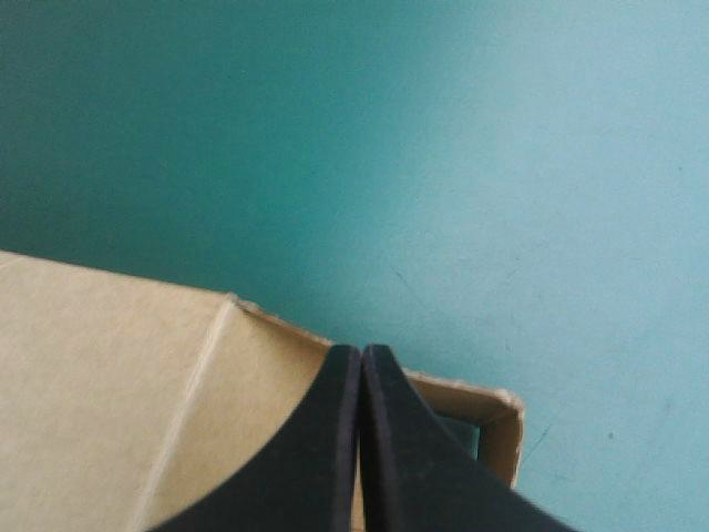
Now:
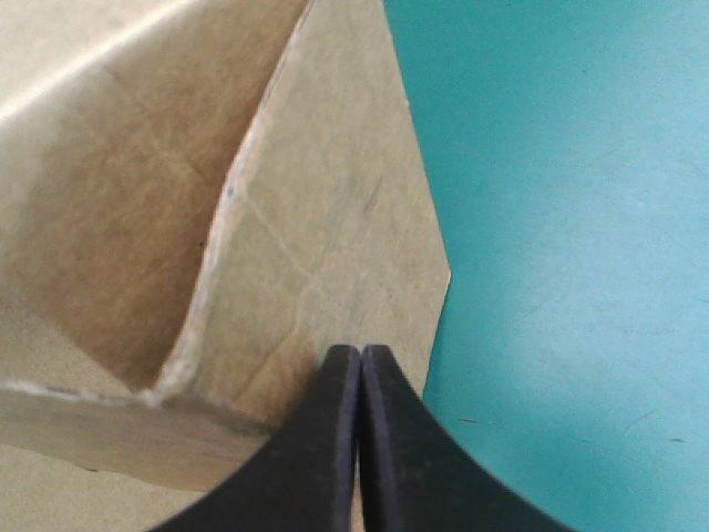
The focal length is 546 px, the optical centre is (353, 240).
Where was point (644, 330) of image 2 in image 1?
hidden
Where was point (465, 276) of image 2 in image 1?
hidden
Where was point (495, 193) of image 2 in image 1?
hidden
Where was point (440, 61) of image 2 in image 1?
[303, 259]
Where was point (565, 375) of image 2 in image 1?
hidden
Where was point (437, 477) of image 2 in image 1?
on the gripper
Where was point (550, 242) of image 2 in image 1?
hidden
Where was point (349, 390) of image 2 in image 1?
on the gripper
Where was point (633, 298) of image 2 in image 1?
hidden
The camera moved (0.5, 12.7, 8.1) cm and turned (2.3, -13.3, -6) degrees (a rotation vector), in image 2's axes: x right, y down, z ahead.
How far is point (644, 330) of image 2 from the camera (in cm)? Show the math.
In image 1: hidden, so can't triangulate
Depth ≈ 22.7 cm
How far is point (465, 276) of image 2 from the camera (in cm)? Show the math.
In image 1: hidden, so can't triangulate
Depth ≈ 26.0 cm
